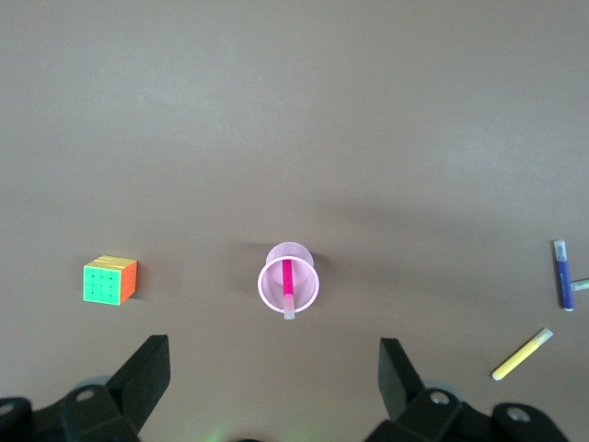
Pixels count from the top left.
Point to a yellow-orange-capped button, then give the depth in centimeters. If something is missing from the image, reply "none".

none

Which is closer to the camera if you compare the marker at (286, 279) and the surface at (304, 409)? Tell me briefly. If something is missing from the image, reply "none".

The marker at (286, 279) is nearer.

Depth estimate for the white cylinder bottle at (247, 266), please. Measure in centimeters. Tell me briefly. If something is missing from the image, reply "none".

none

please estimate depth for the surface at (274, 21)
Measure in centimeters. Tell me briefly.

Somewhere near 54.5 cm.

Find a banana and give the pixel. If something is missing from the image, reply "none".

none

